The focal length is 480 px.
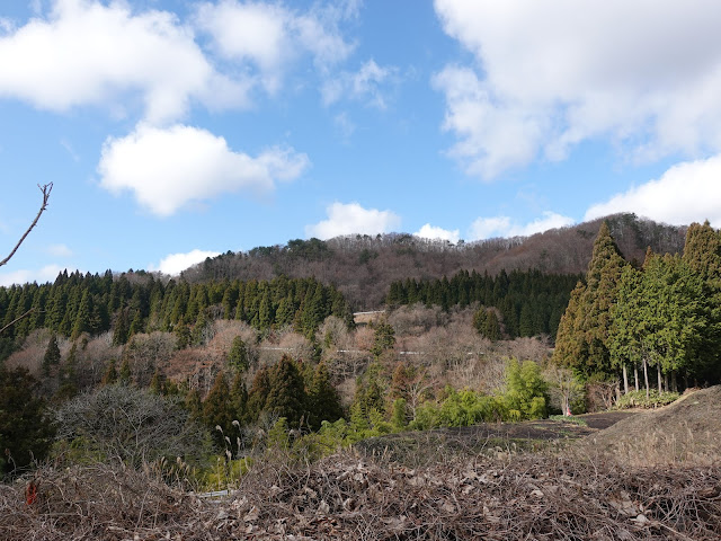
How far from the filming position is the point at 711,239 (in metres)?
18.7

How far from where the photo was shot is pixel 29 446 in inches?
499

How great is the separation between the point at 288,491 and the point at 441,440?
3.11 meters

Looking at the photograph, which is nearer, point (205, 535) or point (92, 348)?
point (205, 535)

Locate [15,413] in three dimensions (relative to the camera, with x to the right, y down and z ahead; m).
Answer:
(-9.32, 3.85, 12.94)

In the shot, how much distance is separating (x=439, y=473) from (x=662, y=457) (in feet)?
10.1

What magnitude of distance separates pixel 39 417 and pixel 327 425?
8.73 meters

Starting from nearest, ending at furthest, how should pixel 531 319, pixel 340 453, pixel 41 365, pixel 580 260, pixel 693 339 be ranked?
pixel 340 453
pixel 693 339
pixel 41 365
pixel 531 319
pixel 580 260

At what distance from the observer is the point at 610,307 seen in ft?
58.9

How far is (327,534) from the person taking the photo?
307cm

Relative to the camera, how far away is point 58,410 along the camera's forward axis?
15.4m

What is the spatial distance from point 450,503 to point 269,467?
1.38 metres

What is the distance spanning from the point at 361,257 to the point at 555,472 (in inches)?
2676

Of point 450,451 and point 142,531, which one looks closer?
point 142,531

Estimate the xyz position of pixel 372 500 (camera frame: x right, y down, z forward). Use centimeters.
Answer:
(8, 163, 338)

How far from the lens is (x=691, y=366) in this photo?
16.8 m

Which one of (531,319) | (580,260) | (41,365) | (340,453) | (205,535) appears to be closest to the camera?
(205,535)

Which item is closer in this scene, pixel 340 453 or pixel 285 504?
pixel 285 504

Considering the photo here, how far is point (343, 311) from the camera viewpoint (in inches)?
1567

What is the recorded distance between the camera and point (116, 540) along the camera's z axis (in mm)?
3145

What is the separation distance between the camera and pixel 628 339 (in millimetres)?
16594

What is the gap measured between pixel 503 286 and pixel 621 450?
141 ft

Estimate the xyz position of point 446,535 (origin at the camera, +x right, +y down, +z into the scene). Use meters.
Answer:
(0.55, 1.69, 3.06)
